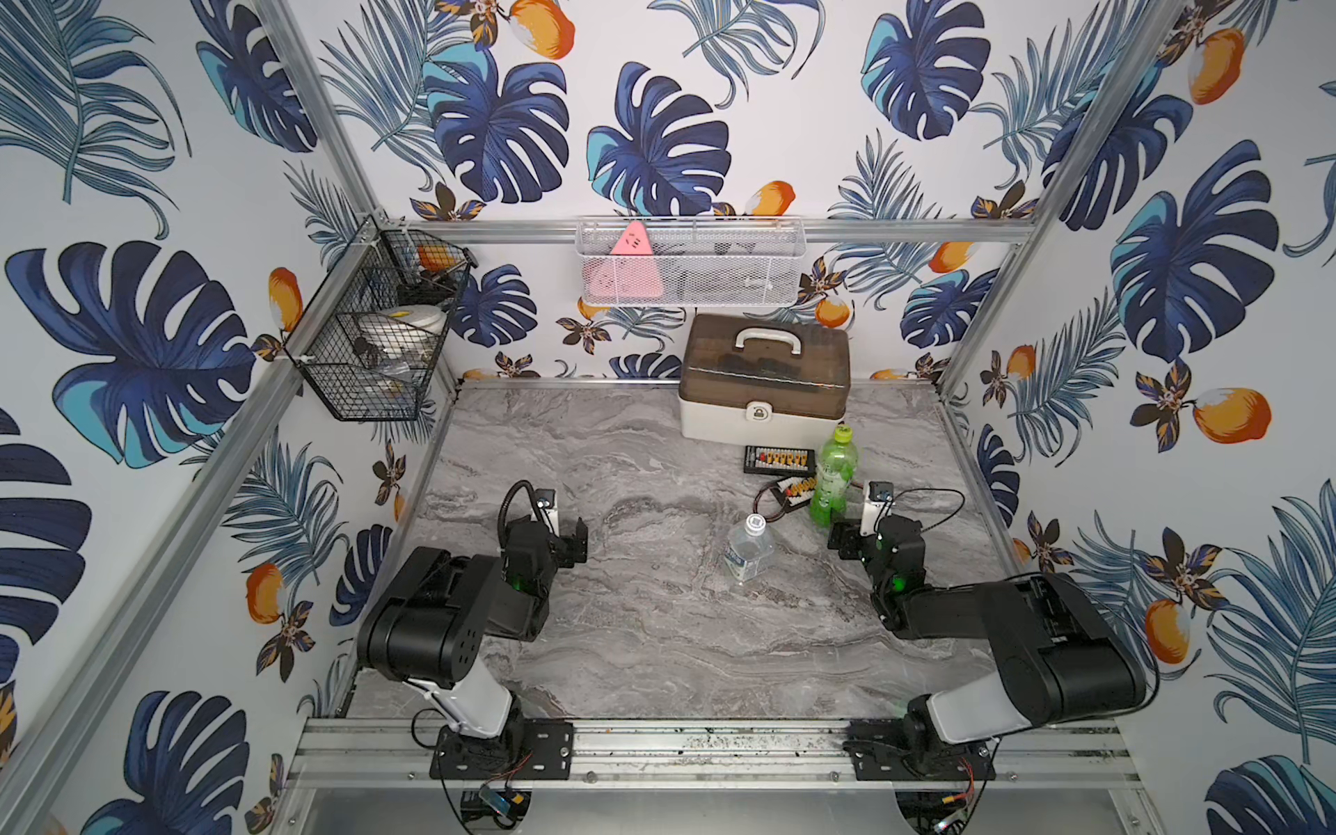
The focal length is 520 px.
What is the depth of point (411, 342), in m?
0.834
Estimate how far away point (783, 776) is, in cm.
75.3
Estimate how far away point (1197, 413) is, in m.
0.660
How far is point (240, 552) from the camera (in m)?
0.665
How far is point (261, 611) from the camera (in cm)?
70.1
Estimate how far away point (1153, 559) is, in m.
0.721
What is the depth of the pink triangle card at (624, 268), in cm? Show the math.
Real size ≈ 11.5 cm
Endpoints: (620, 233), (627, 302)
Size in the image = √((627 - 620)² + (302 - 233)²) = 69 px
Depth = focal length · real size / size in the image = 520 · 11.5 / 69 = 86.7 cm
